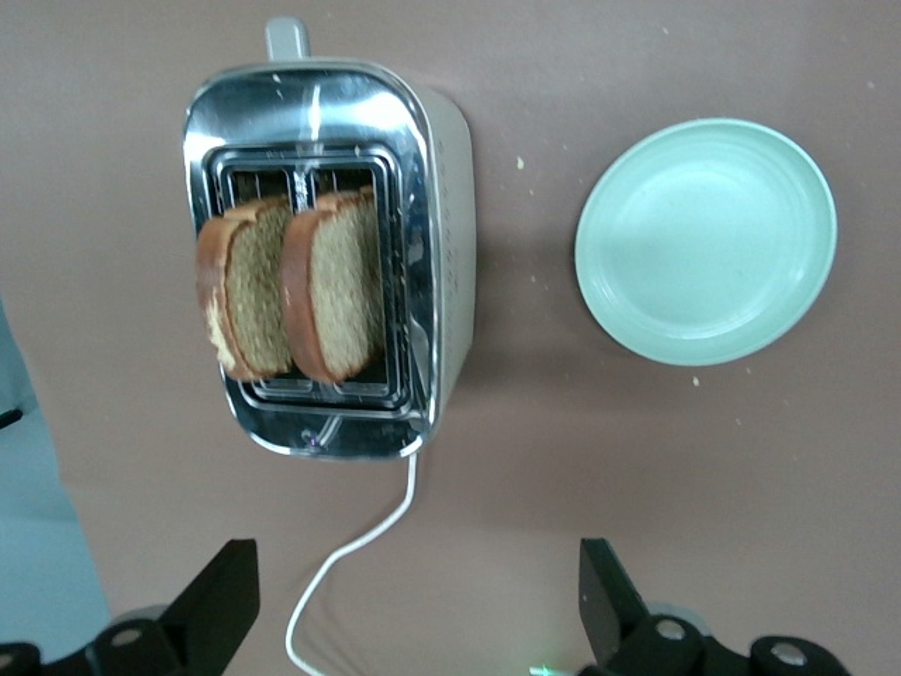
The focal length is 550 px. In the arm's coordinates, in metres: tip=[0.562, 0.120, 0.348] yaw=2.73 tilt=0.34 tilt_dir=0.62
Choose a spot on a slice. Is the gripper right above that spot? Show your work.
Slice: at (240, 245)
Going straight down, the gripper lands at: (512, 268)
Offset right in the image ≈ -0.135 m
Offset up in the image ≈ 0.061 m
Image right, in the arm's axes = (cos(yaw), sin(yaw)) = (cos(2.73), sin(2.73)) = (-0.916, 0.400)
Image up, in the arm's axes = (-sin(yaw), cos(yaw)) = (-0.400, -0.916)
Move = offset right × image right + offset up × image up = -0.135 × (-0.916, 0.400) + 0.061 × (-0.400, -0.916) = (0.099, -0.110) m
Target = tip + move = (0.562, 0.120) + (0.099, -0.110) = (0.661, 0.010) m
Distance to move = √(0.099² + (-0.110)²) = 0.148 m
Lined up (within 0.02 m)? 0.148 ≥ 0.02, so no
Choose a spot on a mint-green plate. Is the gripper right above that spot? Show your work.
Mint-green plate: at (706, 238)
Going straight down, the gripper lands at: (512, 268)
Offset right in the image ≈ 0.161 m
Offset up in the image ≈ 0.031 m
Image right, in the arm's axes = (cos(yaw), sin(yaw)) = (cos(2.73), sin(2.73)) = (-0.916, 0.400)
Image up, in the arm's axes = (-sin(yaw), cos(yaw)) = (-0.400, -0.916)
Move = offset right × image right + offset up × image up = 0.161 × (-0.916, 0.400) + 0.031 × (-0.400, -0.916) = (-0.160, 0.036) m
Target = tip + move = (0.562, 0.120) + (-0.160, 0.036) = (0.402, 0.156) m
Distance to move = √((-0.160)² + 0.036²) = 0.164 m
Lined up (within 0.02 m)? 0.164 ≥ 0.02, so no
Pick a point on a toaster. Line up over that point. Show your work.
Toaster: at (301, 127)
Going straight down, the gripper lands at: (512, 268)
Offset right in the image ≈ -0.103 m
Offset up in the image ≈ 0.122 m
Image right, in the arm's axes = (cos(yaw), sin(yaw)) = (cos(2.73), sin(2.73)) = (-0.916, 0.400)
Image up, in the arm's axes = (-sin(yaw), cos(yaw)) = (-0.400, -0.916)
Move = offset right × image right + offset up × image up = -0.103 × (-0.916, 0.400) + 0.122 × (-0.400, -0.916) = (0.046, -0.153) m
Target = tip + move = (0.562, 0.120) + (0.046, -0.153) = (0.608, -0.033) m
Distance to move = √(0.046² + (-0.153)²) = 0.160 m
Already lined up (within 0.02 m)? 0.160 ≥ 0.02, so no
